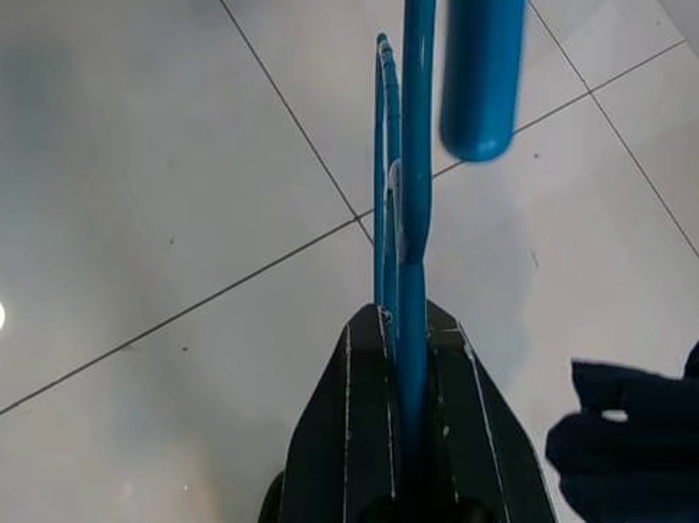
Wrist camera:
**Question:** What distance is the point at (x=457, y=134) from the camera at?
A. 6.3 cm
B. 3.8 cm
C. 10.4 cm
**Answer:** A

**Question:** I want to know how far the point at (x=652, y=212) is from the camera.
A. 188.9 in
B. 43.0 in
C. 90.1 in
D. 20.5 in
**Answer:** B

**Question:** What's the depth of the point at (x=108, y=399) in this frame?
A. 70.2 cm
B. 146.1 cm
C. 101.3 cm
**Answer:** A

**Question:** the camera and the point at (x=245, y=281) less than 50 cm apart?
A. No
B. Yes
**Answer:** A

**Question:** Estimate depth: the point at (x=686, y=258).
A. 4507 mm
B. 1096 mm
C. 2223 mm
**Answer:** B

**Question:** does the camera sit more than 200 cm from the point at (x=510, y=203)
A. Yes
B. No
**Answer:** B

